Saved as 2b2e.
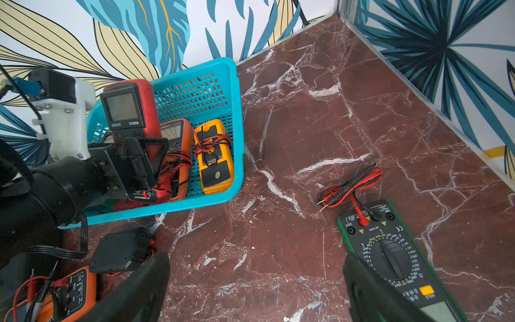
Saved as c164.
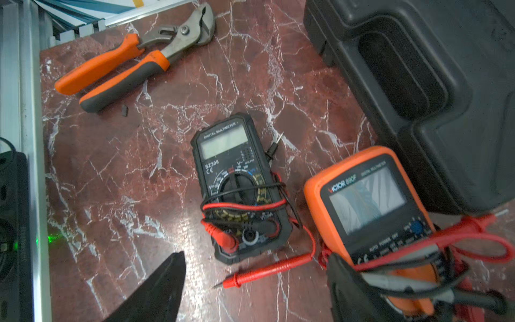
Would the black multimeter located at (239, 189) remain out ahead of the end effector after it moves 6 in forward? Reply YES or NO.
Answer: NO
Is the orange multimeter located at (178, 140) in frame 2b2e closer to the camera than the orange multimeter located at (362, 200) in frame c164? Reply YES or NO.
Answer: NO
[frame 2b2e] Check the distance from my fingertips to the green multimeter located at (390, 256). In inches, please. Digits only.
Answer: 9
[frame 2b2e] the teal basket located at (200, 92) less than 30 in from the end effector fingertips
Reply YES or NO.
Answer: YES
